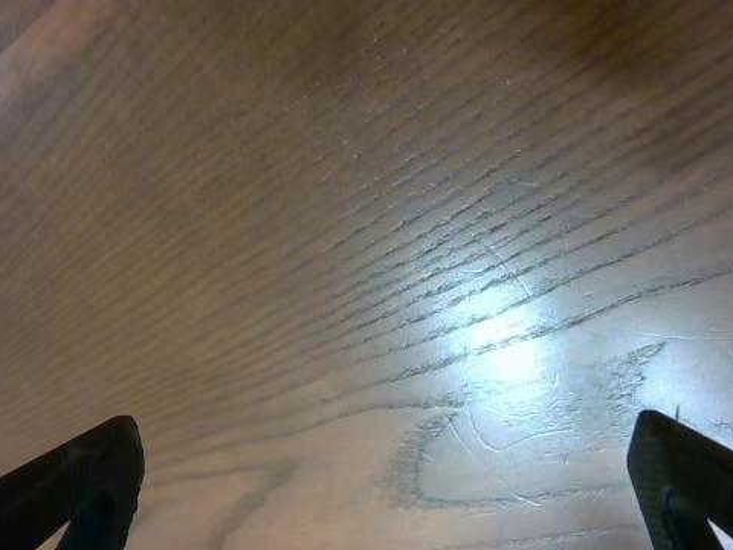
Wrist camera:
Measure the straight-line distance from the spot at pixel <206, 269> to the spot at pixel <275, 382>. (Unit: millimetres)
55 millimetres.
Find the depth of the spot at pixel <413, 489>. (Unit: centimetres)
21.1 centimetres.
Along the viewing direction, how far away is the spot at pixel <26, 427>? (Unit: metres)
0.282 metres.
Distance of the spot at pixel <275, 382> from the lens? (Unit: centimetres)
21.0 centimetres.
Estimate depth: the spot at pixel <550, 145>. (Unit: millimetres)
140 millimetres.
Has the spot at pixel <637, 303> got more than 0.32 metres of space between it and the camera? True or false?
False.
